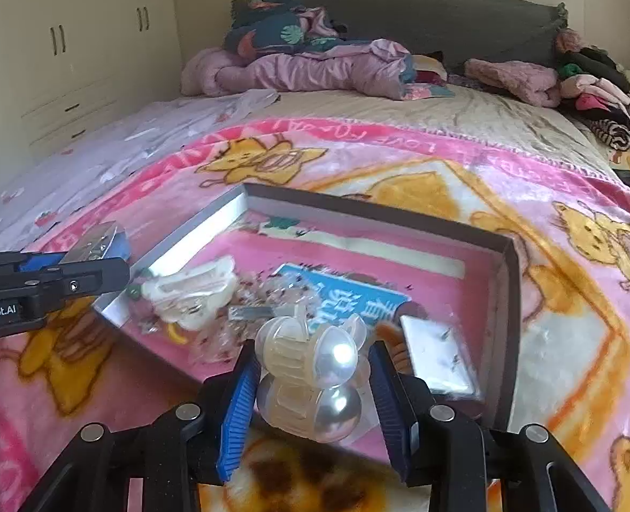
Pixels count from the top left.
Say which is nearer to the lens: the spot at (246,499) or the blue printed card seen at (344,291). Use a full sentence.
Of the blue printed card seen at (344,291) and the spot at (246,499), the one nearer the lens is the spot at (246,499).
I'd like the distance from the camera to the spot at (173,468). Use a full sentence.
Judging by eye, the spot at (173,468) is 5.1 centimetres from the camera.
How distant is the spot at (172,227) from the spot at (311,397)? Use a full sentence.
The distance from the spot at (311,397) to the spot at (172,227) is 33.5 centimetres.
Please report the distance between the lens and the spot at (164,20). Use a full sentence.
Relative to the camera, the spot at (164,20) sits at a depth of 201.2 centimetres.
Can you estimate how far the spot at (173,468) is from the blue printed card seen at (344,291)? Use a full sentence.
The distance separating the blue printed card seen at (344,291) and the spot at (173,468) is roughly 22.7 centimetres.
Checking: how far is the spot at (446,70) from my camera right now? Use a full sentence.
The range from the camera to the spot at (446,70) is 152.4 centimetres.
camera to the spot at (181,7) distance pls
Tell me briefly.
The depth of the spot at (181,7) is 204.4 centimetres.
